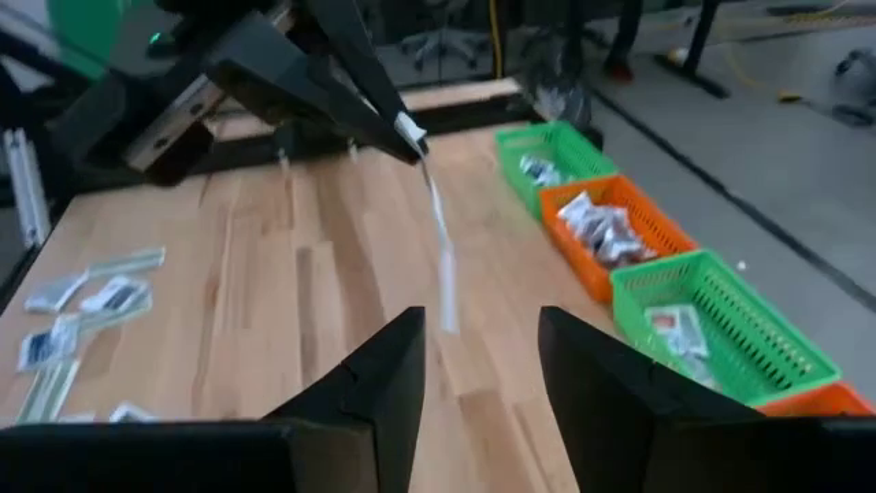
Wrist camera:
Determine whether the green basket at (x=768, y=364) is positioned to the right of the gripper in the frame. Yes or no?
Yes

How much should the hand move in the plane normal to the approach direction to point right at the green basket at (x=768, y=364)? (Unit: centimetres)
right by 27 / down by 18

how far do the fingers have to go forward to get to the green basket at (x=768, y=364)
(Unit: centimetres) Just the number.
23

